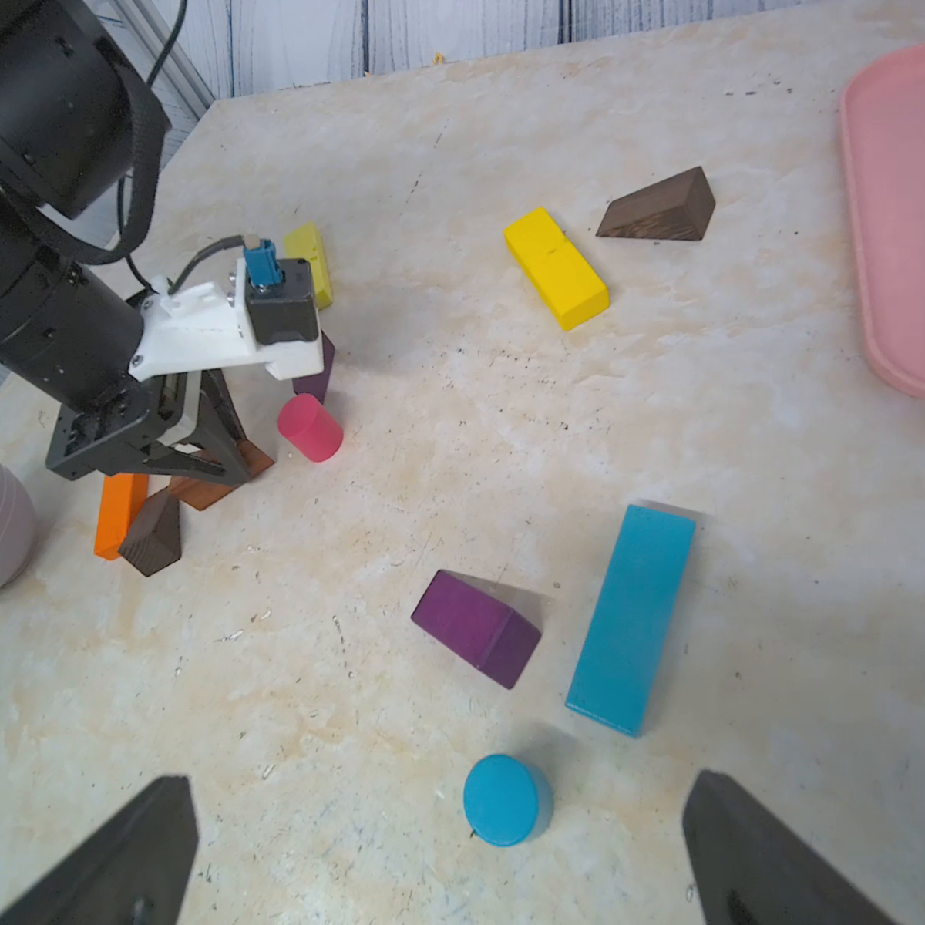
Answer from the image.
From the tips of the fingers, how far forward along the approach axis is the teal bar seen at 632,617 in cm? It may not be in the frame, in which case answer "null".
11.2 cm
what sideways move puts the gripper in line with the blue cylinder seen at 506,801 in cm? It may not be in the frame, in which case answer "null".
2.2 cm right
